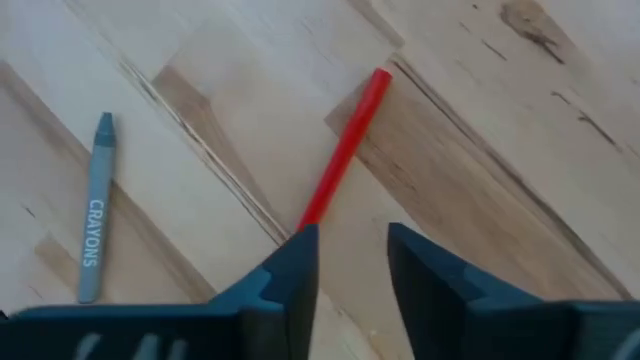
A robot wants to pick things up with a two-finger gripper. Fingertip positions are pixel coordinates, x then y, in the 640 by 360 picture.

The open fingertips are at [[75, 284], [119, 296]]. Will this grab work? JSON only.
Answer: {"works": true}

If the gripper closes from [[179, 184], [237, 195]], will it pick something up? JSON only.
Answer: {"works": false, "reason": "misses"}

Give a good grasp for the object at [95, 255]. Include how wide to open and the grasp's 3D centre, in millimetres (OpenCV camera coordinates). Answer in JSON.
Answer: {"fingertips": [[78, 178], [131, 189]], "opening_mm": 27, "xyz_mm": [-102, 1, 148]}

